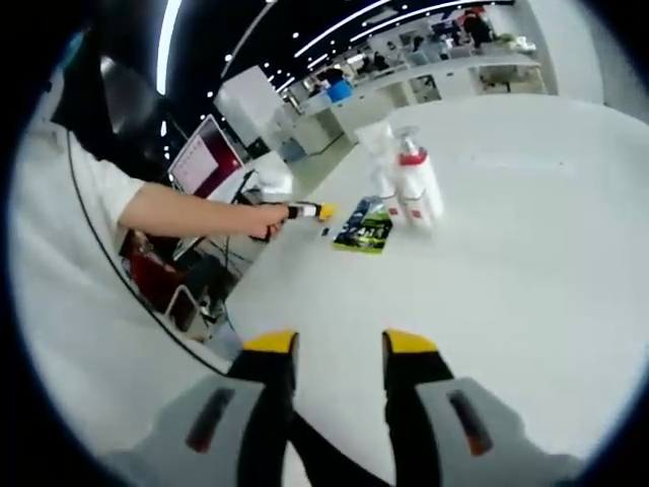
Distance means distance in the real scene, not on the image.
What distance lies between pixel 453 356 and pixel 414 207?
0.754ft

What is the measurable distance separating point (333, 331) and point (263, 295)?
0.804 ft

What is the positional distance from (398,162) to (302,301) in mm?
318

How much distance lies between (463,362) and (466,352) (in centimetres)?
1.4

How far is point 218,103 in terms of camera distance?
148.24 inches

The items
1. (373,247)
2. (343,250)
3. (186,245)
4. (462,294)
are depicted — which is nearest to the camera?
(462,294)

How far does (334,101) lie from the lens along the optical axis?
9.475 feet

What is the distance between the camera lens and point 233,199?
58.7cm

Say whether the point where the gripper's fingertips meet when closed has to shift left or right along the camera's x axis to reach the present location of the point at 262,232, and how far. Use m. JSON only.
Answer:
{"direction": "left", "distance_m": 0.170}

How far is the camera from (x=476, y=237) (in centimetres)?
30.4

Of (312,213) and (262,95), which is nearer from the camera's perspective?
(312,213)

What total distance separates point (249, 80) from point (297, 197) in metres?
3.744

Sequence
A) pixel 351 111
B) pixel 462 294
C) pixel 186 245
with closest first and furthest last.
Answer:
pixel 462 294 → pixel 186 245 → pixel 351 111

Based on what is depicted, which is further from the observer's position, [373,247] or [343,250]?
[343,250]

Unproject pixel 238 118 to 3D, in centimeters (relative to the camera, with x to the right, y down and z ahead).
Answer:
(-228.4, -277.7, 395.7)

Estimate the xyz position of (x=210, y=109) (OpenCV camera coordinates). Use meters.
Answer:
(-3.119, -3.169, 3.797)

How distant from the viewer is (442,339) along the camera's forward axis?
0.236 m

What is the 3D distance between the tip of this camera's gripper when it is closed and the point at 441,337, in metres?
0.186

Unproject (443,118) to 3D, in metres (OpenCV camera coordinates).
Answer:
(0.416, -0.471, 0.661)

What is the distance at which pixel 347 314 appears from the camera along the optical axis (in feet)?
1.134

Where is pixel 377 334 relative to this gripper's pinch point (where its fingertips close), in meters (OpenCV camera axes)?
(0.049, 0.089, 0.164)

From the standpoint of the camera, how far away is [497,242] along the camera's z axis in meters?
0.273

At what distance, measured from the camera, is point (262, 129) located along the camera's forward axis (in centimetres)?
409.1

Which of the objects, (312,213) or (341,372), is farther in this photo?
(312,213)

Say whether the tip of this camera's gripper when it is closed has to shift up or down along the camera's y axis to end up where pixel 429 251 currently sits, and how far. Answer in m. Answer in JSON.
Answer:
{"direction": "up", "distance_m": 0.033}

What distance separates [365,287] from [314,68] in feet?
20.496

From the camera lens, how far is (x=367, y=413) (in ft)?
0.692
